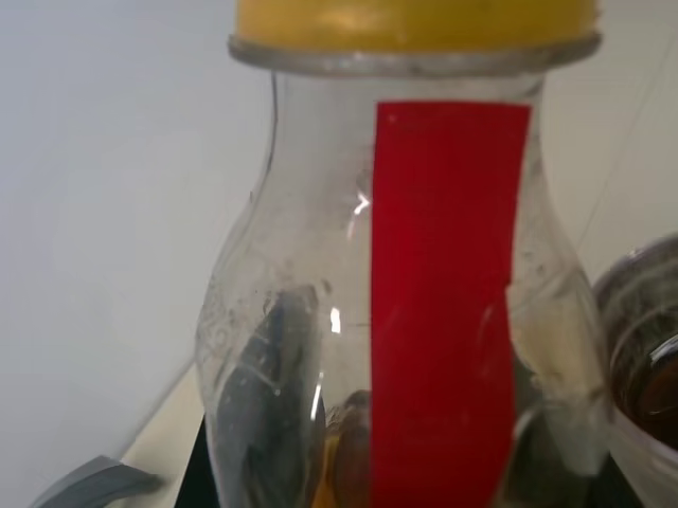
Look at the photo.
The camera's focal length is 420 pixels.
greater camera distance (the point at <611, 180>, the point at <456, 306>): point at <611, 180>
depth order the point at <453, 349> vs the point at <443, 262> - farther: point at <443, 262>
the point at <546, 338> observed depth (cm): 15
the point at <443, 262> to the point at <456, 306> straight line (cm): 2
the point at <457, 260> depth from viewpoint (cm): 10
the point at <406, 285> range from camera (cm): 9
